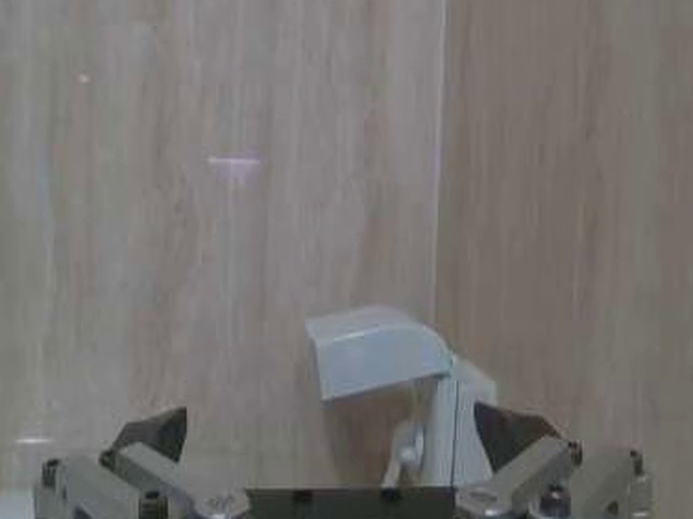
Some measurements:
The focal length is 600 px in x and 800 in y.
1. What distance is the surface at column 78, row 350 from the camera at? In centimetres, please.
~56 centimetres.
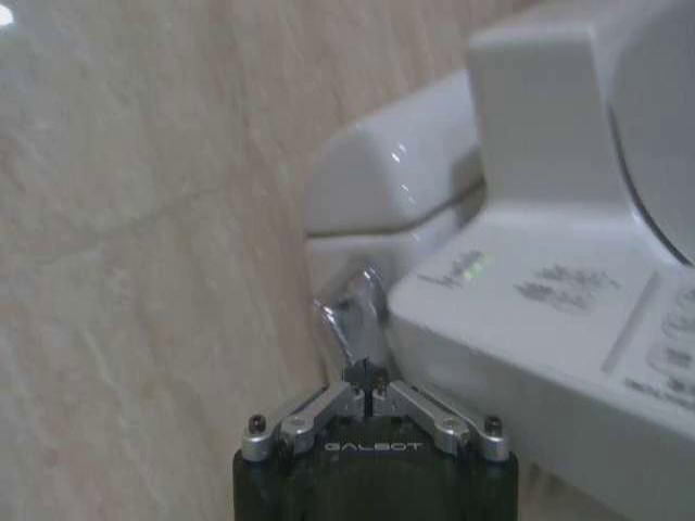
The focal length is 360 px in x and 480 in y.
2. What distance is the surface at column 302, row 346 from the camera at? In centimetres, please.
~38 centimetres.
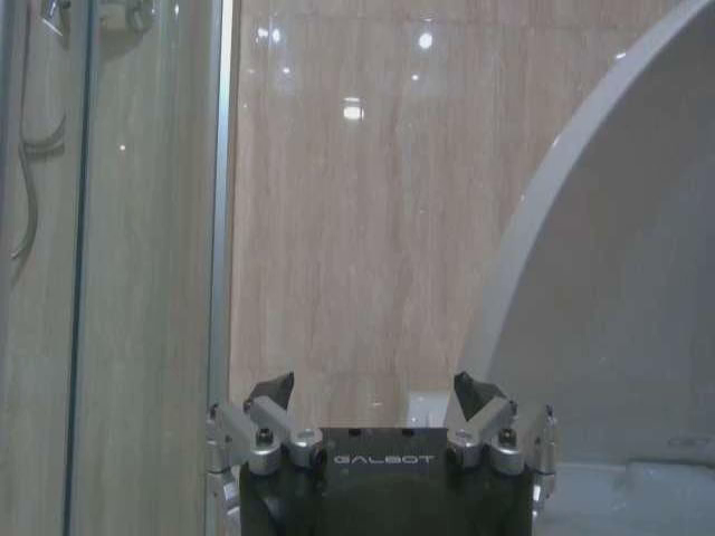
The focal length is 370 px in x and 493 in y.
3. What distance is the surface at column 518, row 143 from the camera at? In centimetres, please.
~79 centimetres.
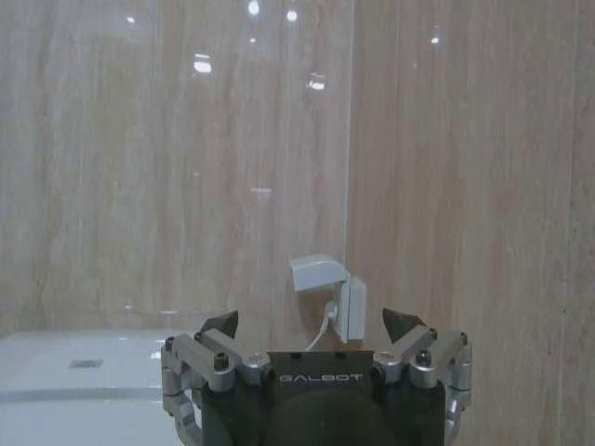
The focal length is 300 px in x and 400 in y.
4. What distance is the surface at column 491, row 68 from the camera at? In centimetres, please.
~31 centimetres.
